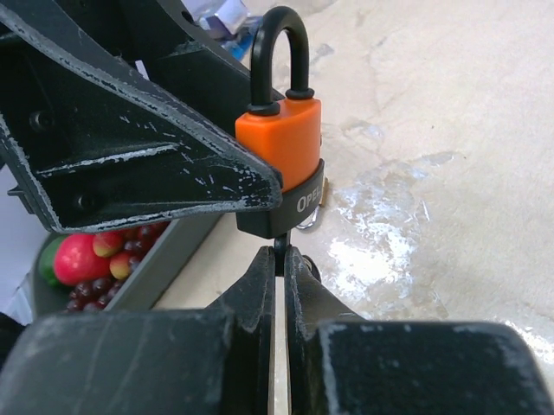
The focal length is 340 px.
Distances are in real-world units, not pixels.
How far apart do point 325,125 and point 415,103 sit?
102 millimetres

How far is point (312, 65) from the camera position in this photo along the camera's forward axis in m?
0.46

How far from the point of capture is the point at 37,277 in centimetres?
49.2

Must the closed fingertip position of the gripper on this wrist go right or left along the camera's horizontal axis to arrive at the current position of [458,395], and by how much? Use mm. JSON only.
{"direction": "right", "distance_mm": 16}

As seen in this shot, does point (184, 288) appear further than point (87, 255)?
No

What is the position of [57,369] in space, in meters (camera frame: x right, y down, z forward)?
(-0.021, 0.014, 0.030)

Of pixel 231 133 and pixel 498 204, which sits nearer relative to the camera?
pixel 231 133

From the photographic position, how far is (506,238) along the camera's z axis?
0.25 m

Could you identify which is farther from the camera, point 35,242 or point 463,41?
point 35,242

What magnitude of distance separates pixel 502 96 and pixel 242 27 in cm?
42.9

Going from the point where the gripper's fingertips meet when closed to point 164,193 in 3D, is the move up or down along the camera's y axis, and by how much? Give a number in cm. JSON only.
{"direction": "up", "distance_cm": 2.5}

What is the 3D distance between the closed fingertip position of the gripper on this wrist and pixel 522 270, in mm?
189

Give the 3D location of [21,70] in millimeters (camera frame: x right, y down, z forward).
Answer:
(-81, -44, 104)

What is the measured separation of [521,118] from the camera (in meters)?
0.28

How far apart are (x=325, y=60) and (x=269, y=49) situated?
15.21 inches

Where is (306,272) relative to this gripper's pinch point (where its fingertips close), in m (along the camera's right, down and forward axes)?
(0.009, 0.001, -0.040)

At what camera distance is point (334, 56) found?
1.454 ft

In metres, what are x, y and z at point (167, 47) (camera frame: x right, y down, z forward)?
(-0.050, -0.072, 0.146)

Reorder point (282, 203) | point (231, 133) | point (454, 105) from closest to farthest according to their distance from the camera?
point (282, 203), point (231, 133), point (454, 105)

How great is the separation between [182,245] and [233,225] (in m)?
0.06

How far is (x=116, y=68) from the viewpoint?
0.10m

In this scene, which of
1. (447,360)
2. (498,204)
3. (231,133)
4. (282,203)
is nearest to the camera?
(447,360)

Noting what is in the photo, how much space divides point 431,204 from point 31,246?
0.69m

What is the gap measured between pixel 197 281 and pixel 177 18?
0.31 meters

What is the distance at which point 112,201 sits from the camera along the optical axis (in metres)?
0.13

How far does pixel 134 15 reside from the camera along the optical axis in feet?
0.47

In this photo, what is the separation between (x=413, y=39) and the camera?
0.38 metres
